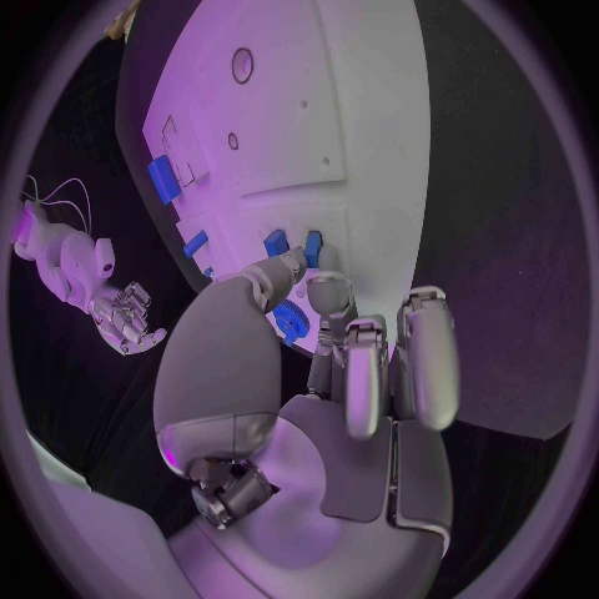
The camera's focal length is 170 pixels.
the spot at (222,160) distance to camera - 131 mm
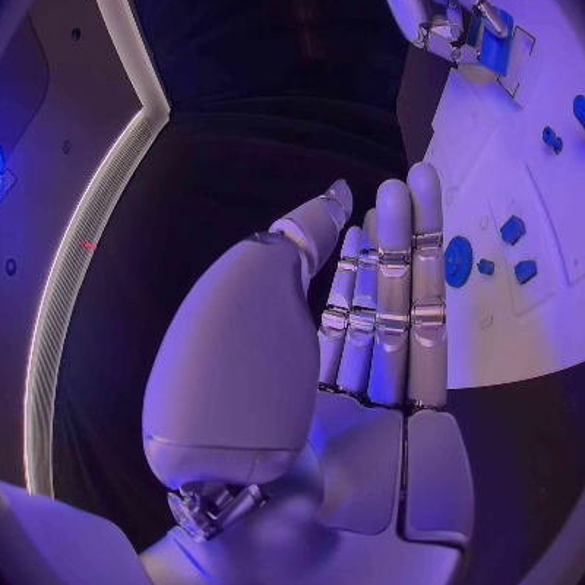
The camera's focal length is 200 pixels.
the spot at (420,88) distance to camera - 333 mm
